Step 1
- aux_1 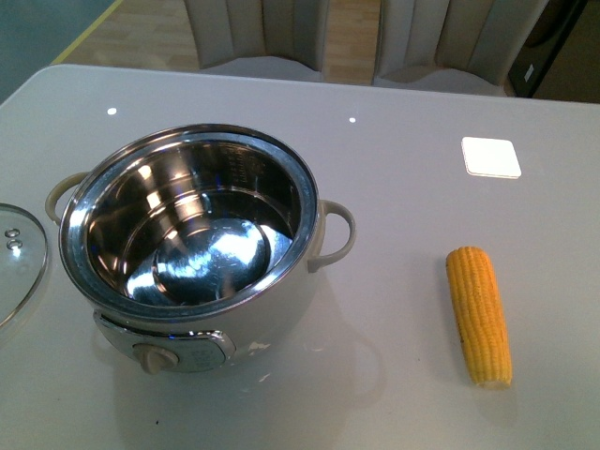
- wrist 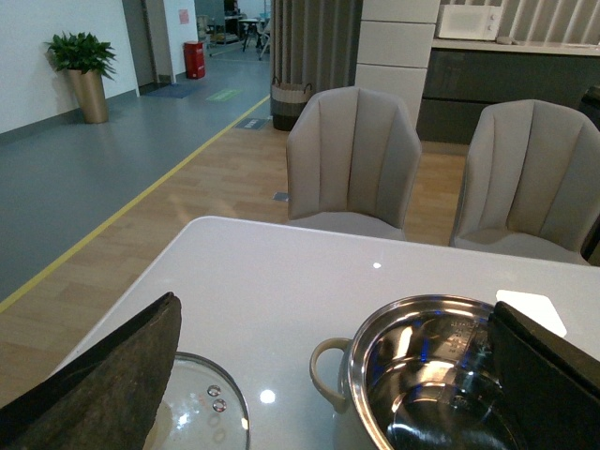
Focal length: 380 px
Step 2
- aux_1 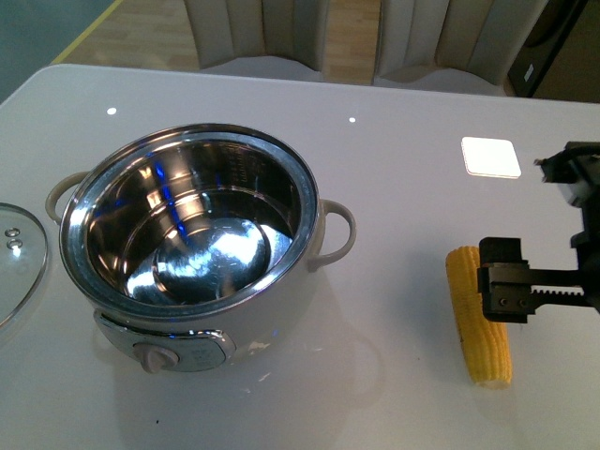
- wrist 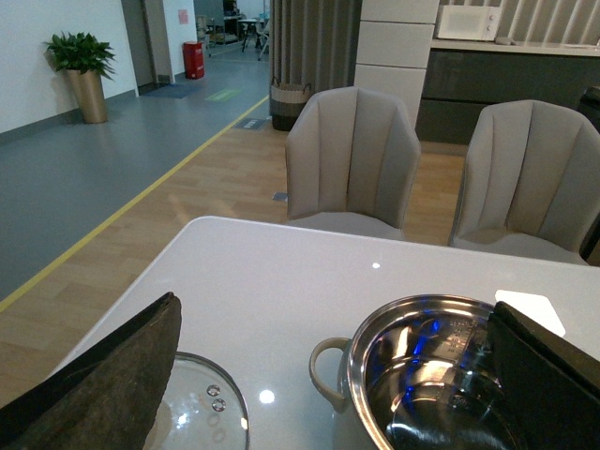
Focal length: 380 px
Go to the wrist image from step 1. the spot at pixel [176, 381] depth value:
49 centimeters.
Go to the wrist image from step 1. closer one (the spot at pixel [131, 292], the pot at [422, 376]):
The pot at [422, 376].
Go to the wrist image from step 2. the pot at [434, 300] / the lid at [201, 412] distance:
31 centimeters.
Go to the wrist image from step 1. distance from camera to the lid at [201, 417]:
45 centimeters.
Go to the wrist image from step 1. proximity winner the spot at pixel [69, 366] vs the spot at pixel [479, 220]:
The spot at pixel [69, 366].
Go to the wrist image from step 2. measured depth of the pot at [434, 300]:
43 centimeters.
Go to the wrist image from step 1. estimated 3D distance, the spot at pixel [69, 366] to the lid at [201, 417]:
44 centimeters.
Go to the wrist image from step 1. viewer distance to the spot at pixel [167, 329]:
9 centimeters.
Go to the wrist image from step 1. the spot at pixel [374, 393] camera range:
40 centimeters.
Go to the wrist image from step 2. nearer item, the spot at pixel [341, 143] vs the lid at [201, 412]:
The lid at [201, 412].
